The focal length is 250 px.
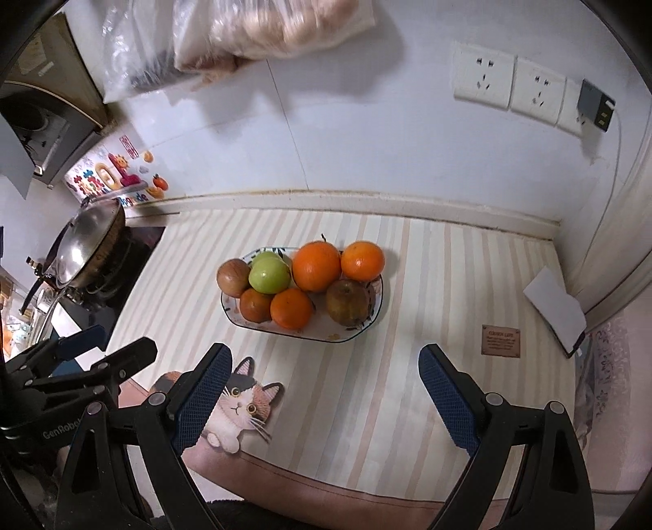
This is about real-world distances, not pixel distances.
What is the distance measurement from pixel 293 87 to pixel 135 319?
0.58 m

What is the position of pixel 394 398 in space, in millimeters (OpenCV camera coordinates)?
(96, 165, 307)

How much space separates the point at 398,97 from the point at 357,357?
0.38 m

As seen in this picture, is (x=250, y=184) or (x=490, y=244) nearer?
(x=490, y=244)

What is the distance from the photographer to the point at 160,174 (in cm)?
53.4

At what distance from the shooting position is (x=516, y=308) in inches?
12.89

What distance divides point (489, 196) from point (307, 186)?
14.05 inches

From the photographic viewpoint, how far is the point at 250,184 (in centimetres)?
51.9

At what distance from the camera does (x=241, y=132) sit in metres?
0.40

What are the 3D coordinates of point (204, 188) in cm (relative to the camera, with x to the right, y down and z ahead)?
(-30.2, -22.3, 55.9)

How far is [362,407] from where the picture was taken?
30.9 cm

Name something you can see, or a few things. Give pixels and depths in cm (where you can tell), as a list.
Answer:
- small brown label [500,341]: 30.9 cm
- patterned plate [368,326]: 34.1 cm
- brownish fruit [346,303]: 33.1 cm
- white card [556,309]
- lidded wok [83,248]
- plastic bag [261,29]

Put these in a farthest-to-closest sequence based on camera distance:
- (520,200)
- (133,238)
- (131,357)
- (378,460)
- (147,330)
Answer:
(133,238) > (147,330) > (520,200) > (378,460) > (131,357)

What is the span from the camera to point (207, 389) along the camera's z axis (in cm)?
8.5

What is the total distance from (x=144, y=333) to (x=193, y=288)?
6.42 inches

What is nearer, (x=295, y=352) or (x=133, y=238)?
(x=295, y=352)

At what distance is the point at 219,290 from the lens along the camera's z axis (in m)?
0.46

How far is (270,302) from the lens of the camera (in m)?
0.37
